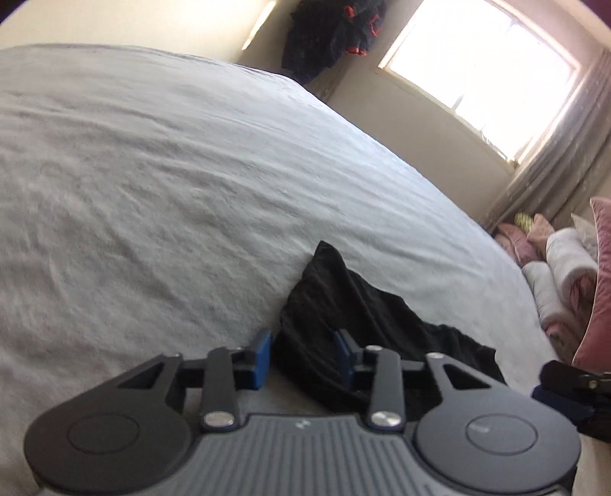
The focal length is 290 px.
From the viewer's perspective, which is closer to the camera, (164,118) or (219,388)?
(219,388)

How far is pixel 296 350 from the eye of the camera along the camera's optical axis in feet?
0.482

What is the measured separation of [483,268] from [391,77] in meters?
2.009

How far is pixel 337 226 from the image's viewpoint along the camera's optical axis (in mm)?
301

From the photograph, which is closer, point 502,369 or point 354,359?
point 354,359

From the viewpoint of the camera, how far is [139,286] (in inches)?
5.33

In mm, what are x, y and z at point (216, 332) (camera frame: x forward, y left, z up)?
(143, 45, -34)

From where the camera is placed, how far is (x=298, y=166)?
0.378 metres

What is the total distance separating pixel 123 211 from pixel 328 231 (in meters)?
0.190

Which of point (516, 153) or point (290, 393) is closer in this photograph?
point (290, 393)

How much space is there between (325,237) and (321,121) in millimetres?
673

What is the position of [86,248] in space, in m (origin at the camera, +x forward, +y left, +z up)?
(0.129, 0.124, 0.012)

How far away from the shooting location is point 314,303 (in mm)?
185

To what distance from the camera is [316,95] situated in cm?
206.6

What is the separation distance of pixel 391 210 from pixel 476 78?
7.359 ft

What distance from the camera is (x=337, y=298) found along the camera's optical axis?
0.198 m

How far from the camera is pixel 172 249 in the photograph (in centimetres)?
16.6

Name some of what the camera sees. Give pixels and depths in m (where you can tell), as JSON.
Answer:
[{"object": "bright window", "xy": [485, 64]}, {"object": "crumpled black garment", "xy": [366, 316], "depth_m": 0.194}, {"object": "pale grey bed sheet", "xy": [152, 183], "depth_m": 0.198}]
